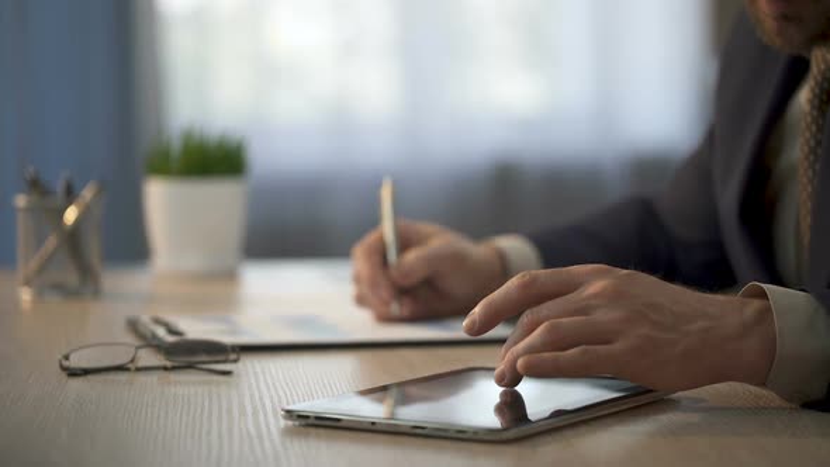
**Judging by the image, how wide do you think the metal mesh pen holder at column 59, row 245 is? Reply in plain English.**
The metal mesh pen holder at column 59, row 245 measures 8 centimetres across.

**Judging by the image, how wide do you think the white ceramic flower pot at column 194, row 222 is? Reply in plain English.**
The white ceramic flower pot at column 194, row 222 measures 11 centimetres across.

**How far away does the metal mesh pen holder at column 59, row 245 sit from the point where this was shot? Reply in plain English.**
From the viewpoint of this photo, the metal mesh pen holder at column 59, row 245 is 198 centimetres away.

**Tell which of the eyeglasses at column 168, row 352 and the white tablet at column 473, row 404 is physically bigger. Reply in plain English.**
Measured along its longest side, the larger of the white tablet at column 473, row 404 and the eyeglasses at column 168, row 352 is the white tablet.

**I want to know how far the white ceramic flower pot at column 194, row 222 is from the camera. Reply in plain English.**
The white ceramic flower pot at column 194, row 222 is at a depth of 219 centimetres.

